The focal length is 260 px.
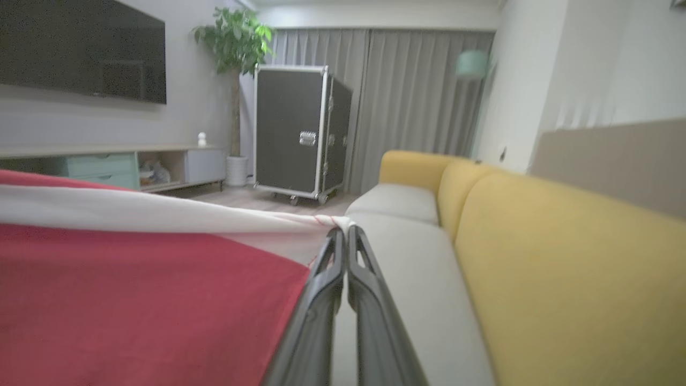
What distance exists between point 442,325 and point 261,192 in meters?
2.875

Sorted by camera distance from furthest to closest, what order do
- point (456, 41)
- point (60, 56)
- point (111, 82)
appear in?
point (456, 41)
point (111, 82)
point (60, 56)

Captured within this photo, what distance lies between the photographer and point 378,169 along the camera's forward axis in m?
3.580

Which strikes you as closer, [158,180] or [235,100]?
[158,180]

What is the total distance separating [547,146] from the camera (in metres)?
1.276

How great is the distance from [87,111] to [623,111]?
3319 millimetres

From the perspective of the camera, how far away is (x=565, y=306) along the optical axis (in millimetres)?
400

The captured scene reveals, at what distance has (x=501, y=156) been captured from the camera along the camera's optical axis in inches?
76.85

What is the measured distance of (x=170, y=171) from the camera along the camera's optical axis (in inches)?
100.01

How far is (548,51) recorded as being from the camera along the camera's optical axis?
1385mm

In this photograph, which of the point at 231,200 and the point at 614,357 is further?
the point at 231,200

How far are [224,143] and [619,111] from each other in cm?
360.4

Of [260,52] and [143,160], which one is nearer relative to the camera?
[143,160]

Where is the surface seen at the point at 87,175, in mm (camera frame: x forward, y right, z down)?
(1715, -1718, -264)

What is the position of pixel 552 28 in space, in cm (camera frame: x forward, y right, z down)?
(137.5, 114.0, -101.2)

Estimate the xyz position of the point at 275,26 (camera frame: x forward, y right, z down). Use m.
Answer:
(3.425, -0.888, -2.473)

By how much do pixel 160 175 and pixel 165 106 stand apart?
69.1cm

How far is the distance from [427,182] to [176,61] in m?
2.742

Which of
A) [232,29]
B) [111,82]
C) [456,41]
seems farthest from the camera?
[456,41]

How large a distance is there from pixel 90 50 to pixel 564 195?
111.33 inches

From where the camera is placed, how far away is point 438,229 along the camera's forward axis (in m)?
1.342

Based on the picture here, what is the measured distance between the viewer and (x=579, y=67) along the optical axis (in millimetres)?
1257

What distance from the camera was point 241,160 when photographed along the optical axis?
10.570 feet
